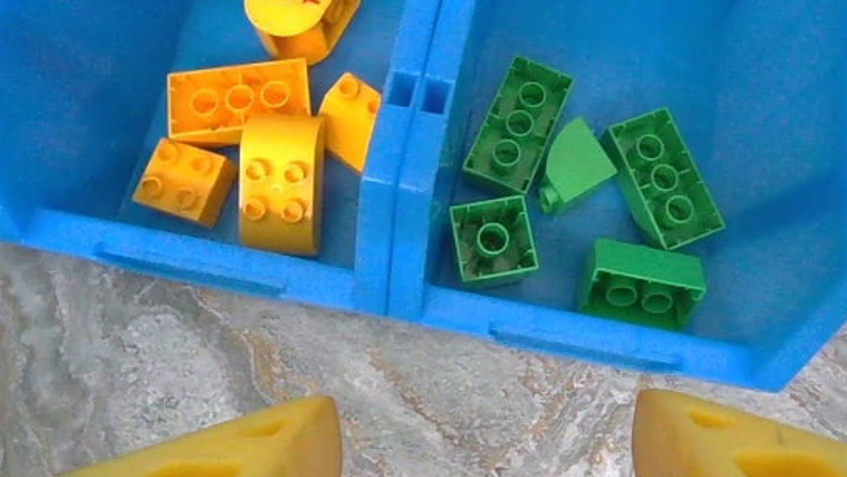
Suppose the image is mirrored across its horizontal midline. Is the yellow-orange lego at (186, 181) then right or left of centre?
left
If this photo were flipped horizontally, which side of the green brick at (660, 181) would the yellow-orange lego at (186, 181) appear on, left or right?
right
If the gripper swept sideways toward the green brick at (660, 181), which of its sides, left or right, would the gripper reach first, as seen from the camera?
left
